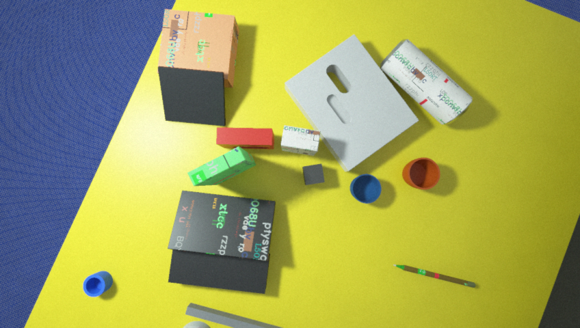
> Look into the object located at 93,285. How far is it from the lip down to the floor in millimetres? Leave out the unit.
18
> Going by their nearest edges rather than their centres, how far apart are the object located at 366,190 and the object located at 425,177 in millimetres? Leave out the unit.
40
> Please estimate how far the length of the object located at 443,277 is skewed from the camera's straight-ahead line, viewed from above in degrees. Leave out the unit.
76
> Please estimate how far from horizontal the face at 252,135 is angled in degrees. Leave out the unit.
0
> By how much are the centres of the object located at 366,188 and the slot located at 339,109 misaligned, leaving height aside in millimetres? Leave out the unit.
122
